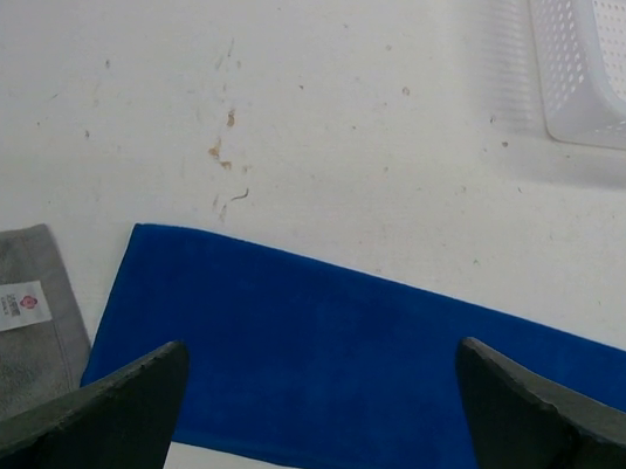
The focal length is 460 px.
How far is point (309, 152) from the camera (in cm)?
38.1
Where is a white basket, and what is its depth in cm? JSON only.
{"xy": [625, 50], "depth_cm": 50.2}
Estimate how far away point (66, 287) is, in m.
0.310
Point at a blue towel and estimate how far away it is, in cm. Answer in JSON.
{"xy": [323, 365], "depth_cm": 34.2}
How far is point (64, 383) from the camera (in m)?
0.293
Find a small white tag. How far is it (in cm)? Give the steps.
Position in the image: (6, 307)
Edges: (5, 284), (9, 329)
Size in the image = √((9 − 5)² + (329 − 284)²) = 45 px
True size ≈ 2.9 cm
Depth = focal length × true size / size in the image = 460 × 2.9 / 45 = 29.6 cm
